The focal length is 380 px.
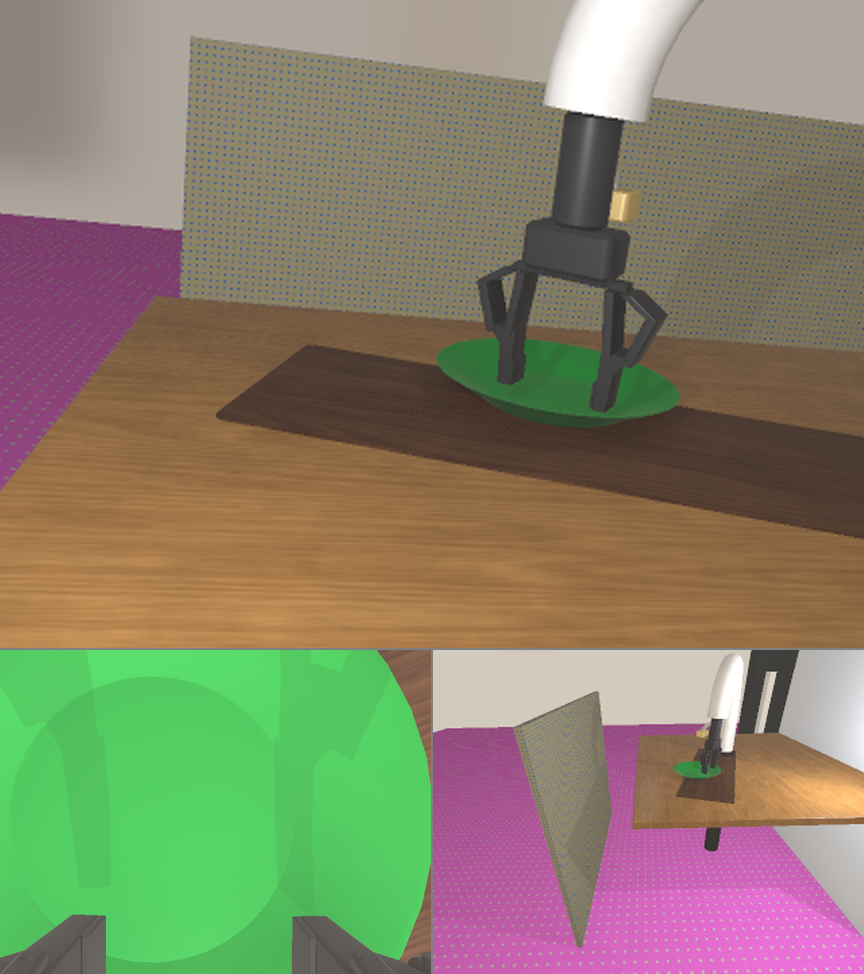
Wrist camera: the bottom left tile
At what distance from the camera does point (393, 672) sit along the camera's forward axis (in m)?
0.16

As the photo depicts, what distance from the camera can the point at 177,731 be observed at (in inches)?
5.93

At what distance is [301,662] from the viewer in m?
0.14

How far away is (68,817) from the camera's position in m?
0.15

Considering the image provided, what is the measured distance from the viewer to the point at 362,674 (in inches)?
5.38

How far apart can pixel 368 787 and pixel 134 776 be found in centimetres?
9.0

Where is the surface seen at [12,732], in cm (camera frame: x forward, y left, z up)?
(14.5, 8.0, 3.1)

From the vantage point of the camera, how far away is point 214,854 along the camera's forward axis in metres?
0.15

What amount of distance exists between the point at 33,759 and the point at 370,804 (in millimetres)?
132

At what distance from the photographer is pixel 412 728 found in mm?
134

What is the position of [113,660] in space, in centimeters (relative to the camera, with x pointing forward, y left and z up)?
(14.7, 4.1, 6.0)

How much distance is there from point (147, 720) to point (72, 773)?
0.04 meters

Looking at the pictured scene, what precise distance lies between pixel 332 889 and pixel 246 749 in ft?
0.21

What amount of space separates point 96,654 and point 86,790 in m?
0.05

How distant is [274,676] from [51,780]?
0.319ft

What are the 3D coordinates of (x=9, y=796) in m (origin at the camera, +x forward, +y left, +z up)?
(0.147, 0.083, 0.006)

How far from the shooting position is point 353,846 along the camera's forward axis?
0.14 m

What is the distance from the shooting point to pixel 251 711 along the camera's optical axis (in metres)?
0.15
